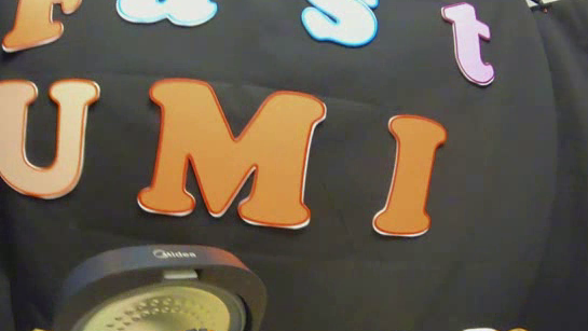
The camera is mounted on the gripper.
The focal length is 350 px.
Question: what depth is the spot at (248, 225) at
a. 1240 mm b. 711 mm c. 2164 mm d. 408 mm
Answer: b. 711 mm

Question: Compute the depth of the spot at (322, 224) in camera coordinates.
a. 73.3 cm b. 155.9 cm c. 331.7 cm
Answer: a. 73.3 cm

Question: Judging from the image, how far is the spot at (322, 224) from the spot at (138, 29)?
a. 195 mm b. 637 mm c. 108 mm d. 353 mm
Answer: b. 637 mm

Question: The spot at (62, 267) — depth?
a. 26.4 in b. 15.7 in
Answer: a. 26.4 in

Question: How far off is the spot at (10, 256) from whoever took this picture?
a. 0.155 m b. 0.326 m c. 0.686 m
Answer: c. 0.686 m

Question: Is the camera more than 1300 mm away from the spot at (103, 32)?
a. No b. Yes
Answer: a. No

